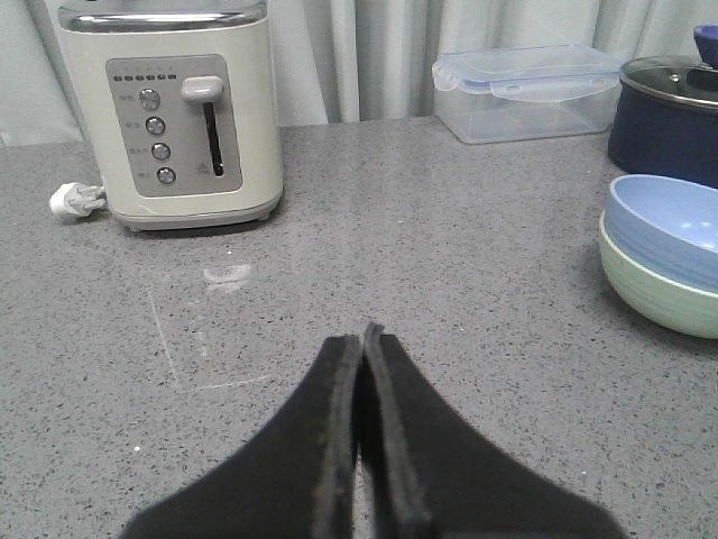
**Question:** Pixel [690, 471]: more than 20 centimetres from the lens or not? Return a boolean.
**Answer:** True

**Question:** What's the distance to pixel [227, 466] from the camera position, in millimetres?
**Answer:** 69

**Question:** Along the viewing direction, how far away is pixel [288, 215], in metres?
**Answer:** 0.512

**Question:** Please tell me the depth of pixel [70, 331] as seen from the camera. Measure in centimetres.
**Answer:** 38.1

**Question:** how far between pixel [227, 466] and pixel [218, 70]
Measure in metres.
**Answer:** 0.375

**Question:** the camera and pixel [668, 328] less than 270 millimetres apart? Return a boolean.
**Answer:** False

